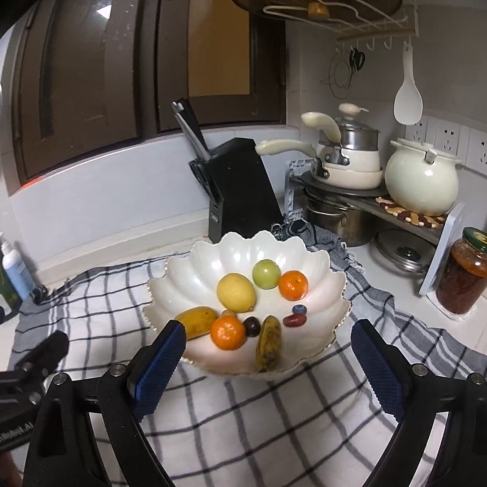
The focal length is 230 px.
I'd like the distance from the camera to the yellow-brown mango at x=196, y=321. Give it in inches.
11.1

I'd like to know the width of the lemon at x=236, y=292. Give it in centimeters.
5.4

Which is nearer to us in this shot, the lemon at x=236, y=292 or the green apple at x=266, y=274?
lemon

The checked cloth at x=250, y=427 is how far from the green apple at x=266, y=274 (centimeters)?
23.5

